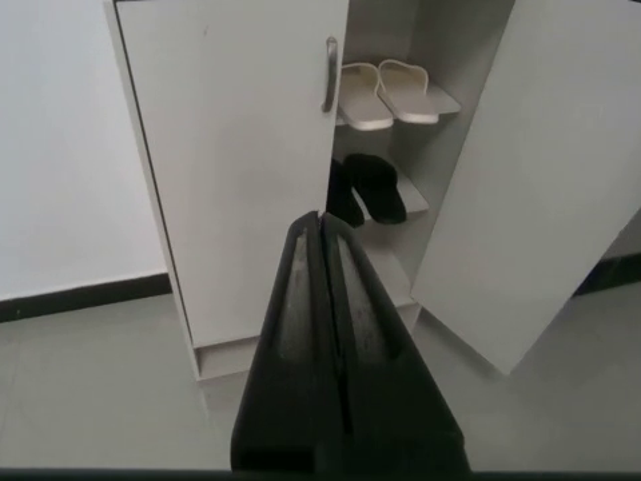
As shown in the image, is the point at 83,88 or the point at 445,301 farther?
the point at 445,301

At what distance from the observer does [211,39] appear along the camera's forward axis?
49.6 cm

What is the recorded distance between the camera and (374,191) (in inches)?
38.26

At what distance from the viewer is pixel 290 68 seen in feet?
1.839

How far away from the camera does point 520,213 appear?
76.1 centimetres

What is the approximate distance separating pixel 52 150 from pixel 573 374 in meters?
1.349

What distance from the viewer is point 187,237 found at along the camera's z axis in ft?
2.280

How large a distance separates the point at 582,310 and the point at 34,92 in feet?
4.858

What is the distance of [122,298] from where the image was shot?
45.72 inches

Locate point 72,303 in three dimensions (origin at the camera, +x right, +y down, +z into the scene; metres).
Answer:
(-0.667, 0.171, 1.118)

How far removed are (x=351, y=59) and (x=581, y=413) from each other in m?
0.997

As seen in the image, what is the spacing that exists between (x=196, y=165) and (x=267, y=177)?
11.3 centimetres

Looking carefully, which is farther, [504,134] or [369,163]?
[369,163]

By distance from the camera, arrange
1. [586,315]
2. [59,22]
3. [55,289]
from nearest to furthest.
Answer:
[59,22] → [55,289] → [586,315]

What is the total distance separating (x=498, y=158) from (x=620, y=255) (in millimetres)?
756

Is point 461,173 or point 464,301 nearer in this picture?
point 461,173

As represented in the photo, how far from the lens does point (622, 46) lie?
564 millimetres

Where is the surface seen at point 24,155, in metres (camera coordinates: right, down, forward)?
(-0.592, -0.170, 0.824)

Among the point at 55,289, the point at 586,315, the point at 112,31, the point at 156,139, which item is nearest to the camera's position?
the point at 112,31

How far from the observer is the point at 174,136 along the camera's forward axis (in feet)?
1.851

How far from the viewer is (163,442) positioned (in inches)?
37.09

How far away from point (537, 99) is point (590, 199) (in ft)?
0.543

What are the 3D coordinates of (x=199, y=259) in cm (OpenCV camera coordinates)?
(-21.0, 3.3, 74.3)
